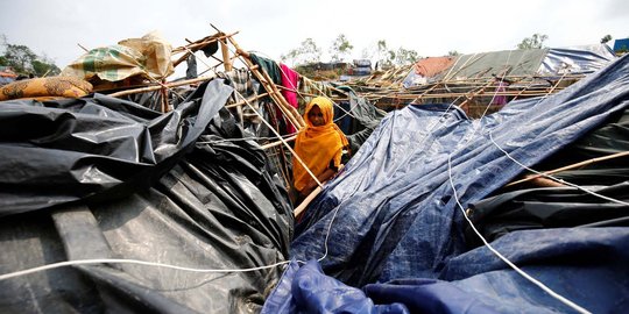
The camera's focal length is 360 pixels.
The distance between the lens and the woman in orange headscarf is 3.57 m.
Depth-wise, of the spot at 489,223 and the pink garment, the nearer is the spot at 489,223.
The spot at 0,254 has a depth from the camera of 1.43 m.
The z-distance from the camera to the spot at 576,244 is 1.59 m.
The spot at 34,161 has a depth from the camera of 1.52 m.
